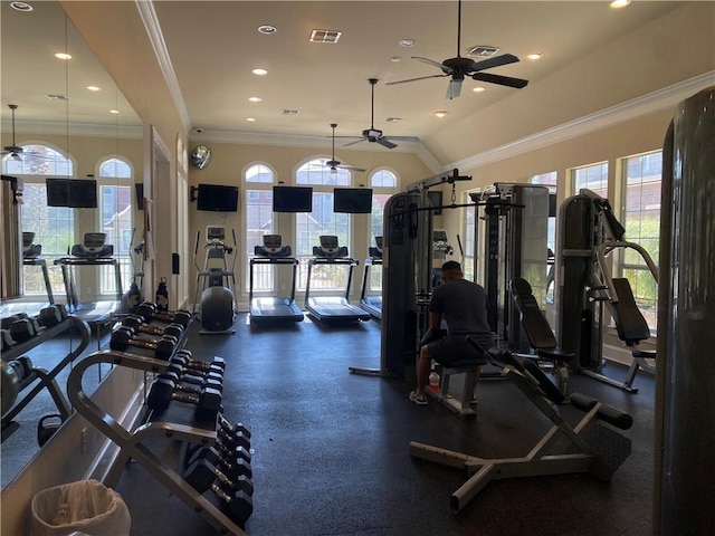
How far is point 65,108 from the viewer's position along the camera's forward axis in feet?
7.62

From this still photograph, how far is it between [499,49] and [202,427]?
4.83m

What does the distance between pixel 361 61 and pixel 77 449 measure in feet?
16.0

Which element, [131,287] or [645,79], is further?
[645,79]

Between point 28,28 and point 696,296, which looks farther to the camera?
point 28,28

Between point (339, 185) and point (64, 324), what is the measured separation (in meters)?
8.61

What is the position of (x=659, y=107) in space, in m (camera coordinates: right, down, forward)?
(3.27, -1.74, 5.45)

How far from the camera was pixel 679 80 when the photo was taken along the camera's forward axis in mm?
5035

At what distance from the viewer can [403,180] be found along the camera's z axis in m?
10.9

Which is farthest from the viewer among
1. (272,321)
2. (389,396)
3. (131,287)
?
(272,321)

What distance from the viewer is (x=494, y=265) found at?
617 cm

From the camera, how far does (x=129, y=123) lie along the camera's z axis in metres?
3.62

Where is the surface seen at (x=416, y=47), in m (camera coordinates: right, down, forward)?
(0.63, -2.35, 5.37)

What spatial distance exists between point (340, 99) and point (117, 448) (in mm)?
5760

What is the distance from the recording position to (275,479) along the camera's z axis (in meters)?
3.03

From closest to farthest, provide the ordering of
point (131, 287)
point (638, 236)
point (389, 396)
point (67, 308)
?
point (67, 308) < point (131, 287) < point (389, 396) < point (638, 236)

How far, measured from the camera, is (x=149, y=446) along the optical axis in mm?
3420

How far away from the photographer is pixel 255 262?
8750 millimetres

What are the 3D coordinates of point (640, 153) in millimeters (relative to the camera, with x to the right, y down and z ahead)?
(3270, -1322, 5809)

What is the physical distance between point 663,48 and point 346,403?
449 cm

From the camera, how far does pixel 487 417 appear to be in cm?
416

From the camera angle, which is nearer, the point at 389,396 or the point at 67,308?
the point at 67,308

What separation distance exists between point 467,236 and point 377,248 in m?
2.02
